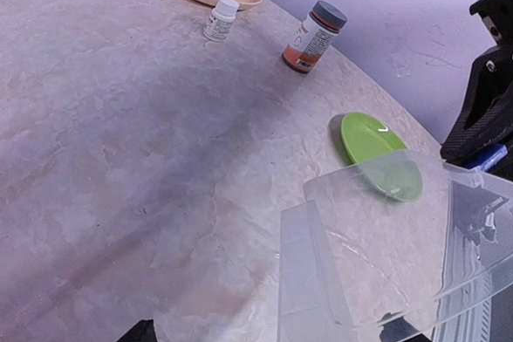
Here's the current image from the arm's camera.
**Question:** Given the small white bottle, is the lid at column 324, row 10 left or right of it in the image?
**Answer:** right

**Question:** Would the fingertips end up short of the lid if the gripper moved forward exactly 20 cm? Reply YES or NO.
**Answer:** YES

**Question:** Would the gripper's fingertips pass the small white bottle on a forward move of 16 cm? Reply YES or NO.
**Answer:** NO

